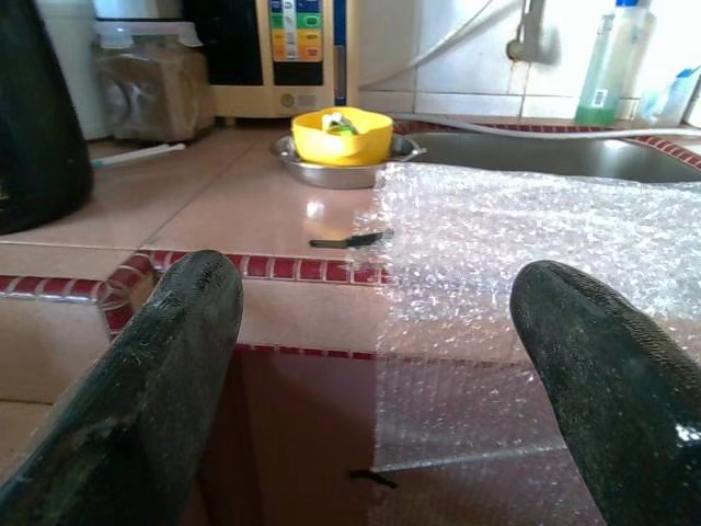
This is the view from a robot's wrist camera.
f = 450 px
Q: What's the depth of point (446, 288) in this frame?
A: 0.298 m
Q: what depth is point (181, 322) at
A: 0.071 m
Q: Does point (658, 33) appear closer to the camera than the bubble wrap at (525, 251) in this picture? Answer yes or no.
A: No
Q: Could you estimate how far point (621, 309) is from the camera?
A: 0.075 m
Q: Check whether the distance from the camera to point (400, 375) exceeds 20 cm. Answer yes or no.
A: Yes
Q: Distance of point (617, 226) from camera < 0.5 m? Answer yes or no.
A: Yes
